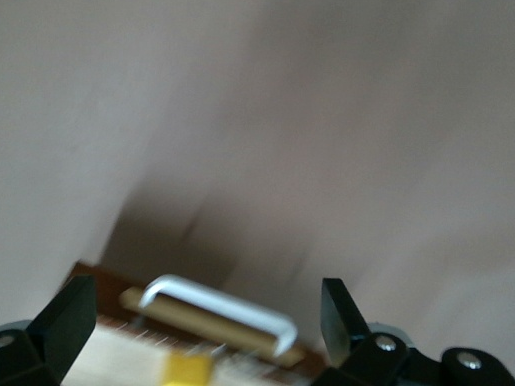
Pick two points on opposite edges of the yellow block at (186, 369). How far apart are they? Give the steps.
True size ≈ 5.0 cm
Endpoints: (166, 369), (211, 369)
Size in the image = 211 − 166 = 45 px
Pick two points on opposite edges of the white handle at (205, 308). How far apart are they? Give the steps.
True size ≈ 16.7 cm
Endpoints: (146, 287), (294, 340)
Size in the image = √((294 − 146)² + (340 − 287)²) = 157 px
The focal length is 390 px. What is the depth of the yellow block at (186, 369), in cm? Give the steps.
Distance from the camera = focal length × true size / size in the image = 390 × 5.0 / 45 = 43.3 cm
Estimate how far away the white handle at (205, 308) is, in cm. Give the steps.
Distance from the camera = focal length × true size / size in the image = 390 × 16.7 / 157 = 41.5 cm
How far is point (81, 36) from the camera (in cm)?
45.2
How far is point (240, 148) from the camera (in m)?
0.502
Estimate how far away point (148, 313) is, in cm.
37.8
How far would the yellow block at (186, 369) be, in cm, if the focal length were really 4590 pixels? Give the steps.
Distance from the camera = focal length × true size / size in the image = 4590 × 5.0 / 45 = 510.0 cm
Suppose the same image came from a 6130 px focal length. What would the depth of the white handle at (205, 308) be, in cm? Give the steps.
Distance from the camera = focal length × true size / size in the image = 6130 × 16.7 / 157 = 652.0 cm
